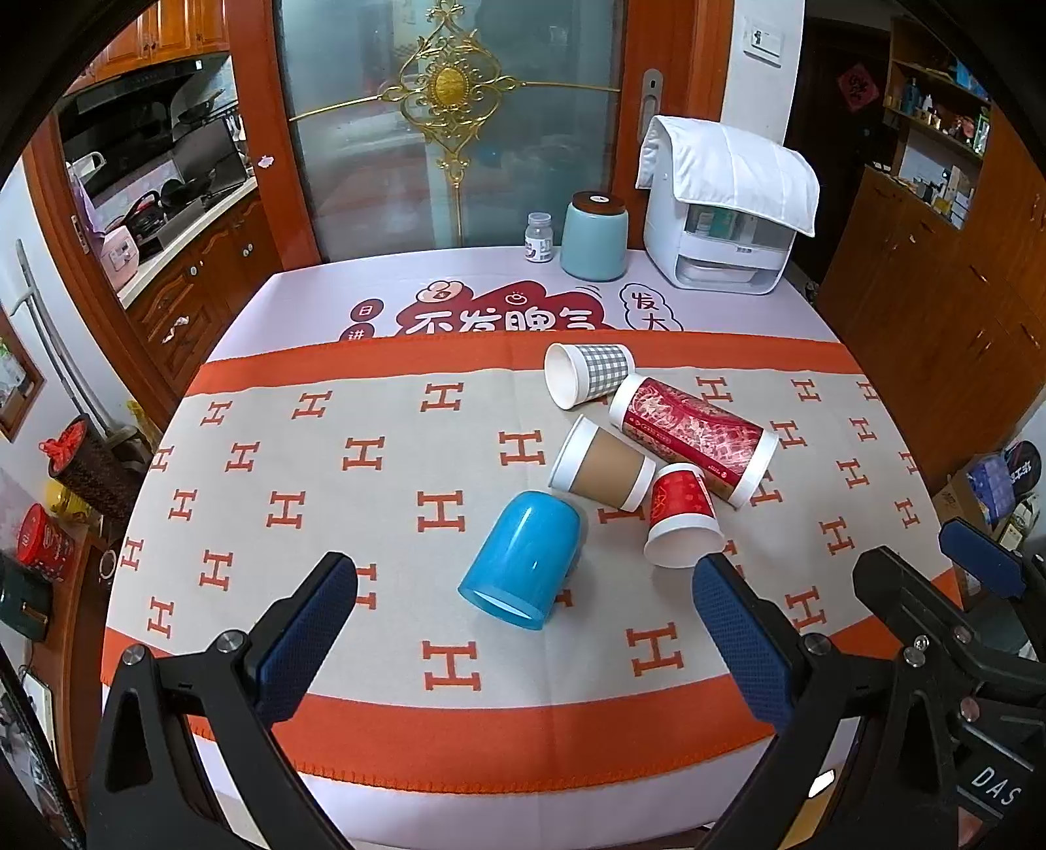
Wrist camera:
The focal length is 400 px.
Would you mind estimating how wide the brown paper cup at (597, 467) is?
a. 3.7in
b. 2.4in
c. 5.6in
b. 2.4in

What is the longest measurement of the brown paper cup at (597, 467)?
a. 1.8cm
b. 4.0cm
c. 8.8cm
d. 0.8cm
c. 8.8cm

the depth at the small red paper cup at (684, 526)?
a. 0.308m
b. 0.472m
a. 0.308m

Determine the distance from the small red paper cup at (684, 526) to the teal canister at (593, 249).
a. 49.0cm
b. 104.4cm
a. 49.0cm

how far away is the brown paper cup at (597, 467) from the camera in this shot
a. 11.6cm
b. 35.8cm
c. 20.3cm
b. 35.8cm

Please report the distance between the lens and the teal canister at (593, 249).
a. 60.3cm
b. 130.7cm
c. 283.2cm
a. 60.3cm

